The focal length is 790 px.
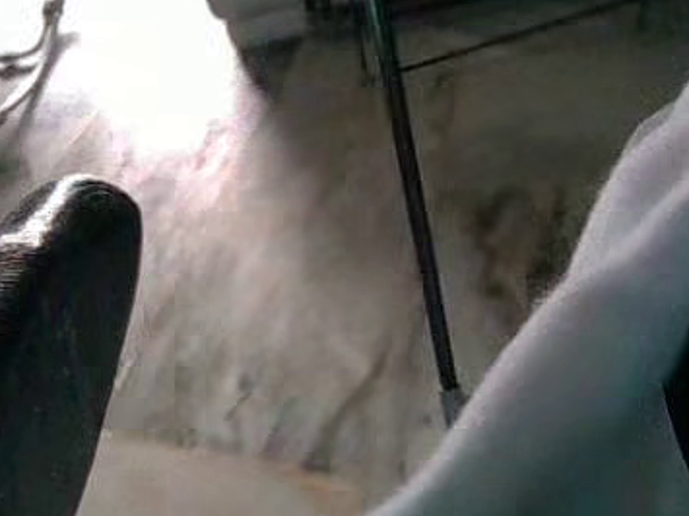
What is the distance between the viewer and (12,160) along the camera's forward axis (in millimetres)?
1210

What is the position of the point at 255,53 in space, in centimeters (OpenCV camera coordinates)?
(-15.1, -34.7, 131.0)

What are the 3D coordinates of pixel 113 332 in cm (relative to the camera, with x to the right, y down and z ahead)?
(-2.7, 0.9, 9.5)

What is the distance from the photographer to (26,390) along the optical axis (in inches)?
2.63

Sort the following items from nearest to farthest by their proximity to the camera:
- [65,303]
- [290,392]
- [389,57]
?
[65,303], [389,57], [290,392]

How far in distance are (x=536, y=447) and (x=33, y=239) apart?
53 mm

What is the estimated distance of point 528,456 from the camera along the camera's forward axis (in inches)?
3.02

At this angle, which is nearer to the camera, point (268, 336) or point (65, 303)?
point (65, 303)

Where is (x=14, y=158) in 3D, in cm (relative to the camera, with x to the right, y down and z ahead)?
(-51.4, -15.6, 121.3)

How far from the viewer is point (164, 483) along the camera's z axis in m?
0.823

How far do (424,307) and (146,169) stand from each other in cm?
48.4

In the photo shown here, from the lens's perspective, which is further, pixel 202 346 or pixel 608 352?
pixel 202 346

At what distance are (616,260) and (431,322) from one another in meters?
0.666

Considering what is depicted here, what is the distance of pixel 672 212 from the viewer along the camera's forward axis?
0.074m

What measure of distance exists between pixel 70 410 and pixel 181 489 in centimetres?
78.2

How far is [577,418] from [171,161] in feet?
3.667

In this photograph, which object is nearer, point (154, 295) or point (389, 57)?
point (389, 57)

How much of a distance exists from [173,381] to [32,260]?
847 mm

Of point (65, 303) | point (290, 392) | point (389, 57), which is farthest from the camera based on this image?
point (290, 392)

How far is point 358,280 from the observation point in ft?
3.104

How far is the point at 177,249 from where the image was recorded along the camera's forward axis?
3.359 feet

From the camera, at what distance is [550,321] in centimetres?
8.0

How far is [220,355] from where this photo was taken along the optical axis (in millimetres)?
909
